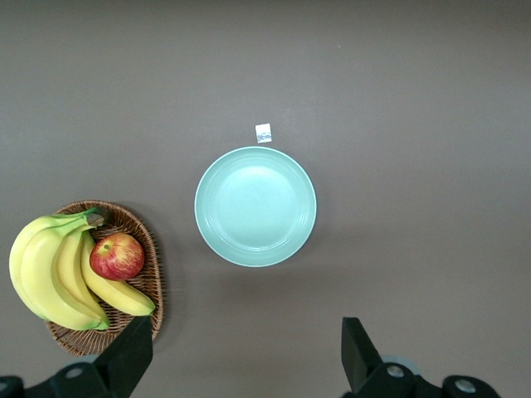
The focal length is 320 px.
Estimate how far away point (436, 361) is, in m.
0.57
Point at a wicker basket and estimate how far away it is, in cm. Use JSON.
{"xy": [80, 343], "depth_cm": 55.5}
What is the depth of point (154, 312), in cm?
54.3
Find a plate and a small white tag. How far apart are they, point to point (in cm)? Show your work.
Plate: pixel (255, 195), depth ~ 54.1 cm
Small white tag: pixel (262, 128), depth ~ 53.8 cm
Gap across the image ~ 11.2 cm
Depth gap = 54.1 - 53.8 = 0.3 cm
Distance = sqrt(gap across the image**2 + depth gap**2) = sqrt(11.2**2 + 0.3**2) = 11.2 cm
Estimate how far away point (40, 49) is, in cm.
53.4
